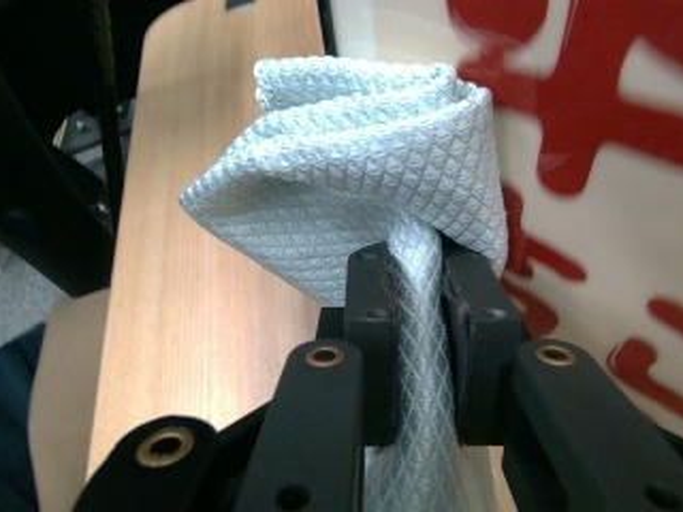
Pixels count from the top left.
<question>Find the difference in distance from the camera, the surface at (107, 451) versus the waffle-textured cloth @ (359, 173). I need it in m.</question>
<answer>0.09</answer>
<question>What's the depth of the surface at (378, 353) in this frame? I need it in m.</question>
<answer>0.07</answer>
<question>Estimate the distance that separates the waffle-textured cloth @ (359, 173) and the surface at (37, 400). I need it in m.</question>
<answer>0.20</answer>
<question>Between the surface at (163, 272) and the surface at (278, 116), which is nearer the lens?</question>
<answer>surface at (278, 116)</answer>
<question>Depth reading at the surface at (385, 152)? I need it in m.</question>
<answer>0.08</answer>
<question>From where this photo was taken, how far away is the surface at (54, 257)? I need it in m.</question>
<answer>0.33</answer>
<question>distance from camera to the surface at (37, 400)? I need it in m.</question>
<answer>0.21</answer>
